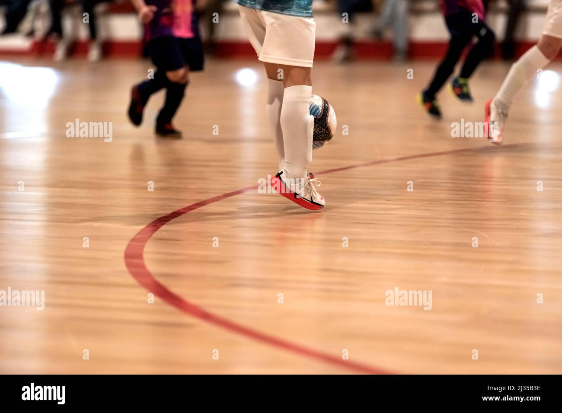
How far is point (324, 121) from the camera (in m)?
3.75
